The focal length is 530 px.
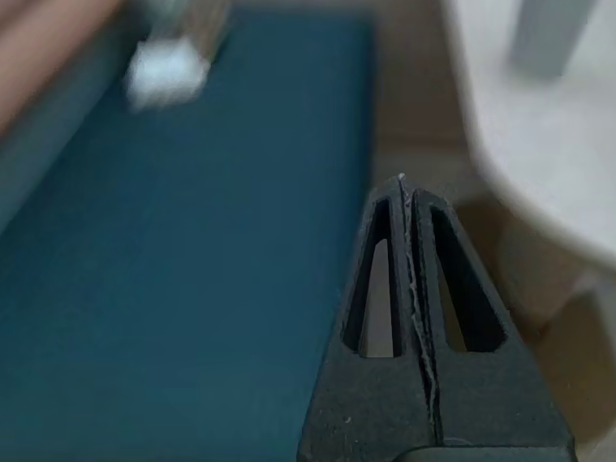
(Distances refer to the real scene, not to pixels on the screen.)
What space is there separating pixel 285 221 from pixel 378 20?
91.5cm

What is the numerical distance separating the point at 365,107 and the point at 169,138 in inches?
14.73

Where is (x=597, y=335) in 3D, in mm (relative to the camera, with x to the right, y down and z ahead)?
(651, 235, 1131)

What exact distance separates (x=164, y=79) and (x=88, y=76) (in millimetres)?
130

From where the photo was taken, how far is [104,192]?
0.815 meters

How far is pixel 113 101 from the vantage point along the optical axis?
100.2 centimetres

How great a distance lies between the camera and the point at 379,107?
5.361ft

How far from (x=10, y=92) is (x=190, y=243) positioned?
284 mm

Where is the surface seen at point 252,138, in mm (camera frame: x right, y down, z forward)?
(-94, -161, 920)

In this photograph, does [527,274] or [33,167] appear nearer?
[33,167]

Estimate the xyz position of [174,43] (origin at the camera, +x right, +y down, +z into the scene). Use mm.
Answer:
(-271, -385, 1098)

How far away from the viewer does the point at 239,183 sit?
0.832 m

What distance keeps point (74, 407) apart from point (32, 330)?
12.3 cm

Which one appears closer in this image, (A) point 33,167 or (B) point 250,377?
(B) point 250,377

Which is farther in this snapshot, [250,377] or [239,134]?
[239,134]

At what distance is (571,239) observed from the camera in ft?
1.149

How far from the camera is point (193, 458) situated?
53.3 cm

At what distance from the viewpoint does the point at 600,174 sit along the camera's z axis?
0.403 meters

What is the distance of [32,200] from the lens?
2.625ft

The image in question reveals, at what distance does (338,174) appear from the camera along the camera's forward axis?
0.851 meters

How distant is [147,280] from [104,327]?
79mm

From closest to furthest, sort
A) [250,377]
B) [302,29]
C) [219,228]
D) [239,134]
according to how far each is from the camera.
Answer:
[250,377], [219,228], [239,134], [302,29]

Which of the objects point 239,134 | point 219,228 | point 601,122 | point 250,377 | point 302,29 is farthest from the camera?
point 302,29
